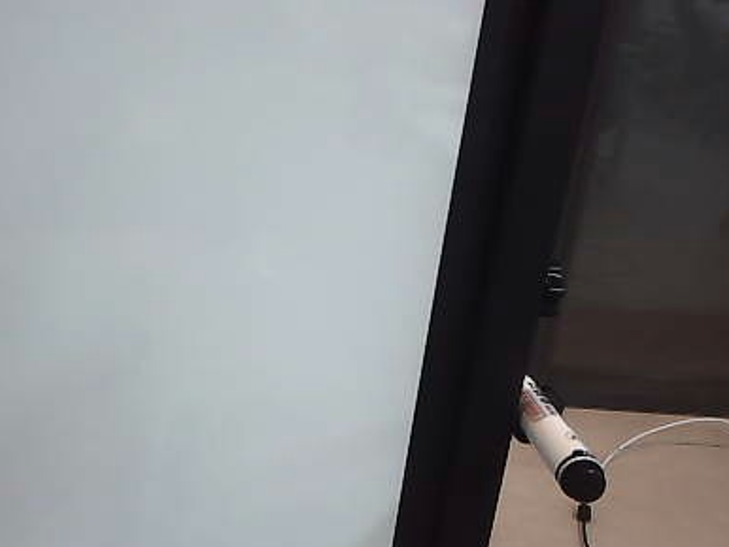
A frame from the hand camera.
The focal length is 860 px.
[INFO] the pen at pixel (x=559, y=438) observed depth: 30.3 cm
[INFO] 3D distance between the spot at (x=174, y=423) and the pen at pixel (x=559, y=438): 14.4 cm
[INFO] the spot at (x=174, y=423)-to-spot at (x=673, y=202) depth gap: 171.4 cm
